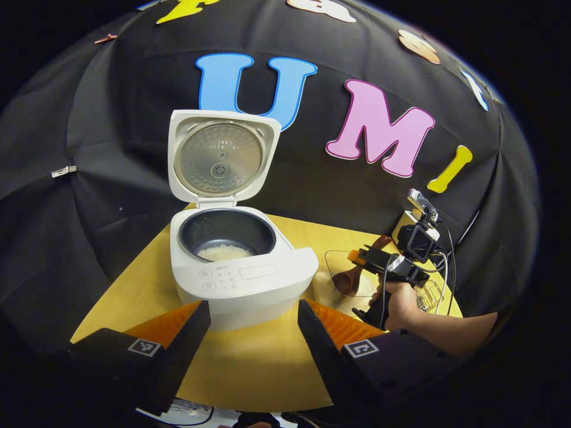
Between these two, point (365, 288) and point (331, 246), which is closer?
point (365, 288)

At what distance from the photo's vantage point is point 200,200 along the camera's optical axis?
16.78 inches

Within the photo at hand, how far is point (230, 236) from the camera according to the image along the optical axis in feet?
1.625

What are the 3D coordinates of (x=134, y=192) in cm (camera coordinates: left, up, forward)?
(57.8, 10.4, 56.7)

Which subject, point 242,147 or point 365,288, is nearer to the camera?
point 242,147

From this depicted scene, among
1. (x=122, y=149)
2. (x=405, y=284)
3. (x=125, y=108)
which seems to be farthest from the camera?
(x=122, y=149)

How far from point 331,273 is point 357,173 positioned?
0.374m

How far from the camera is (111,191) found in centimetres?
48.8

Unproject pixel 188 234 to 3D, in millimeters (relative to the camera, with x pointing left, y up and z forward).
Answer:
(213, -51, 378)

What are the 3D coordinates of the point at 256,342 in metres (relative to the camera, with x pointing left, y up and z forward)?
(0.044, -0.283, 0.288)

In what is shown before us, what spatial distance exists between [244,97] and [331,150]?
30.7 centimetres

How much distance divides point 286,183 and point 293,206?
0.116m

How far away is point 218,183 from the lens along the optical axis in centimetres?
42.9

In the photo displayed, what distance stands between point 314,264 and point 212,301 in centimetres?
17.0

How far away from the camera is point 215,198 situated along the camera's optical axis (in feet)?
1.468

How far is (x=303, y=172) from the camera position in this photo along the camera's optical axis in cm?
60.8

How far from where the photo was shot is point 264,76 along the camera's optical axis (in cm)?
38.5

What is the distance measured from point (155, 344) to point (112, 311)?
14.10 inches

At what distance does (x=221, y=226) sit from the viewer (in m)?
0.472

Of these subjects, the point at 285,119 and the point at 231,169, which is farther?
the point at 285,119

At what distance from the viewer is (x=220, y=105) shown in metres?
0.434

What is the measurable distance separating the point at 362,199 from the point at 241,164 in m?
0.478

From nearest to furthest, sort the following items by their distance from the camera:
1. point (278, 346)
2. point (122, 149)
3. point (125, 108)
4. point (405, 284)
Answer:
point (405, 284) → point (278, 346) → point (125, 108) → point (122, 149)
